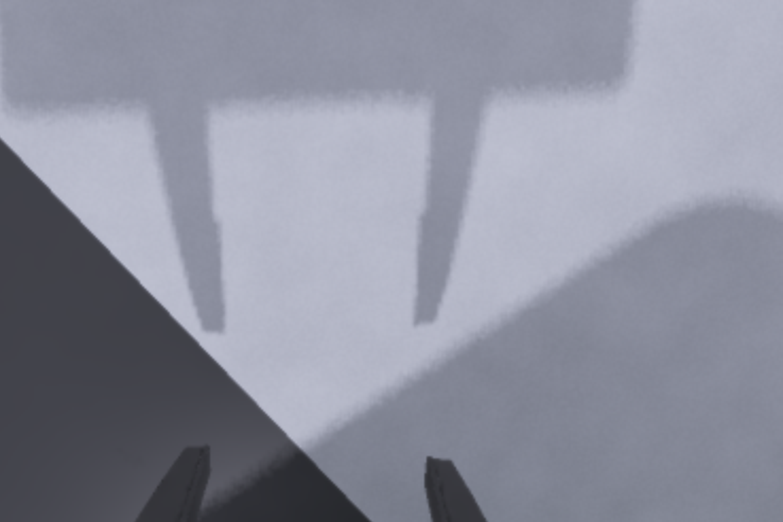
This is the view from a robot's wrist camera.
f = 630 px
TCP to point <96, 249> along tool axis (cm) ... 2.6
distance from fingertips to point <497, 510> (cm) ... 5.1
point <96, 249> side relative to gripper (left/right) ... left
